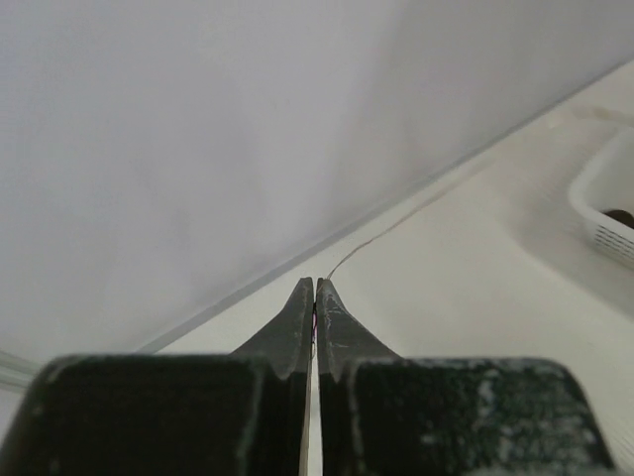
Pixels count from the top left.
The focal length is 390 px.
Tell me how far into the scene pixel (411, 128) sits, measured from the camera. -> 22.6 inches or so.
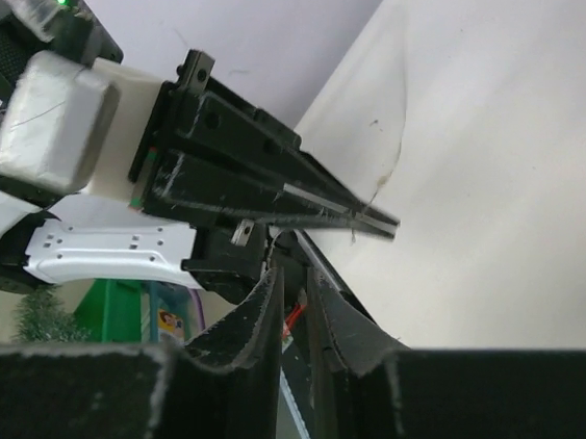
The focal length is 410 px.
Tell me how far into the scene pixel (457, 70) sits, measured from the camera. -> 18.1 inches or so.
